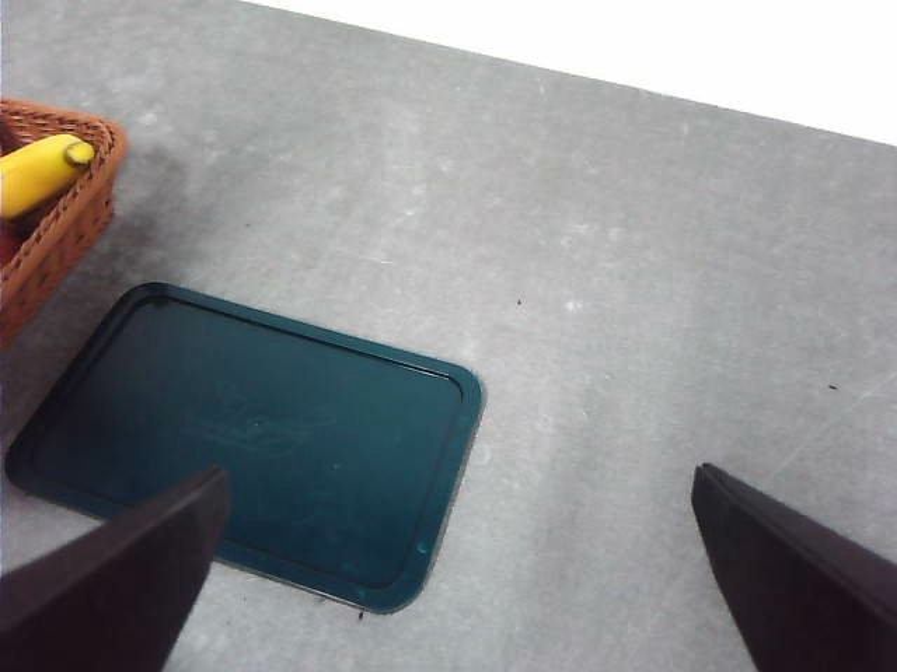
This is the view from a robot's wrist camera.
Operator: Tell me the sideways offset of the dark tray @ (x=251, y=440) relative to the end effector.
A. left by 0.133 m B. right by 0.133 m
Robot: A.
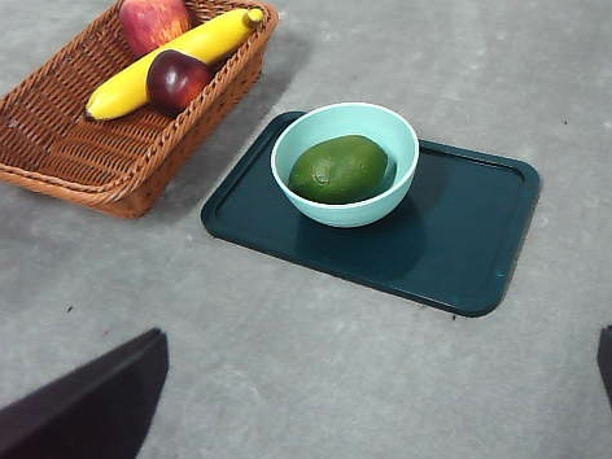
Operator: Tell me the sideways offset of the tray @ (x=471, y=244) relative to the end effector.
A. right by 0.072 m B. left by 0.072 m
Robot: A.
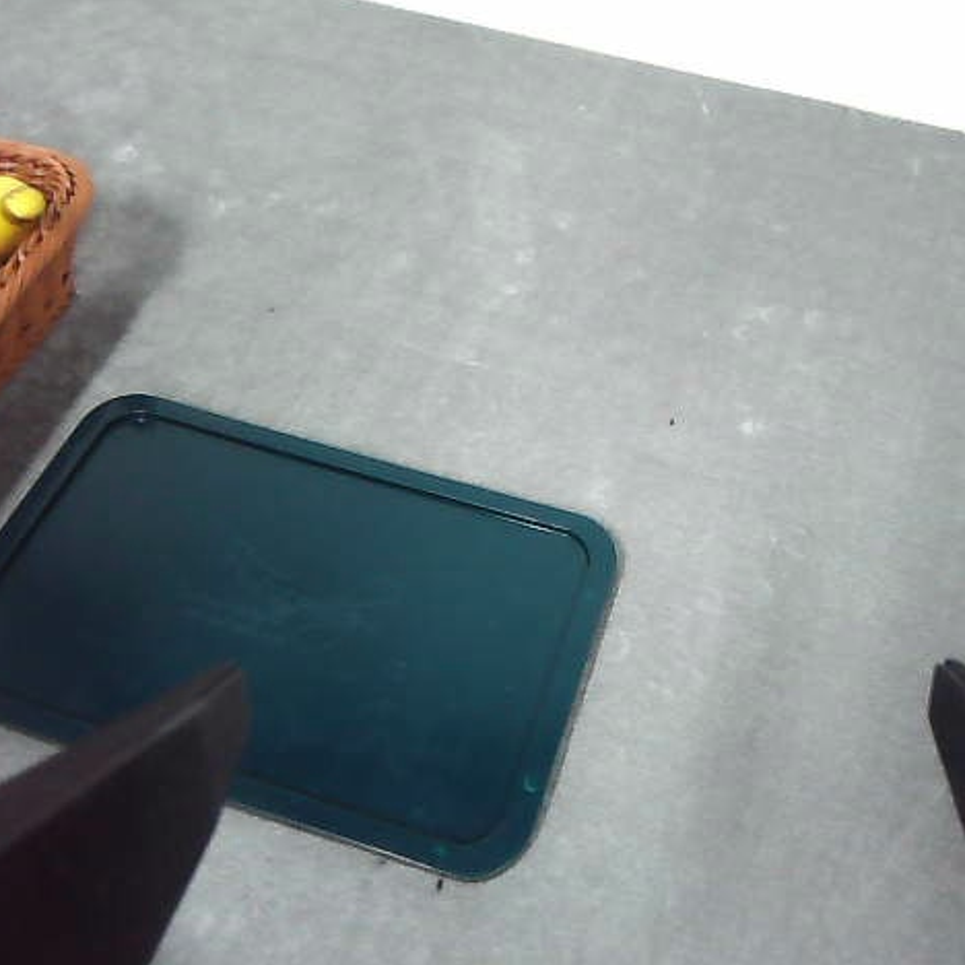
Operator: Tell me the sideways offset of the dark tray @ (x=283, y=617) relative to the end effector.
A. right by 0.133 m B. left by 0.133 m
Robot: B.
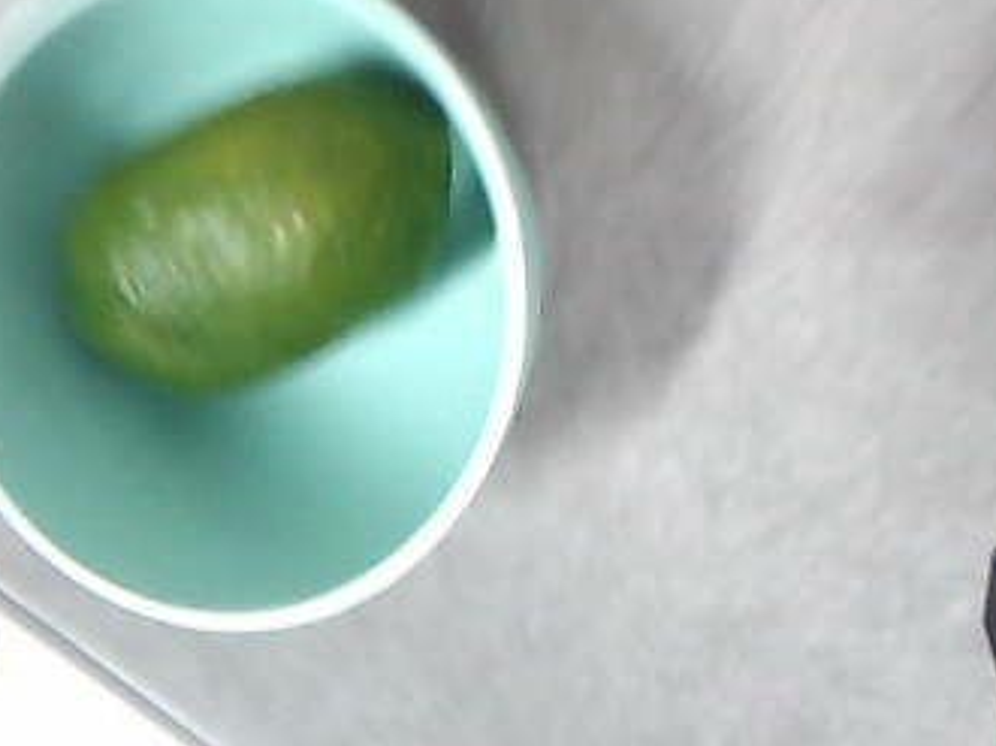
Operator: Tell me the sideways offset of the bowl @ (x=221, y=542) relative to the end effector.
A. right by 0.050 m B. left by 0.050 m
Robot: B.
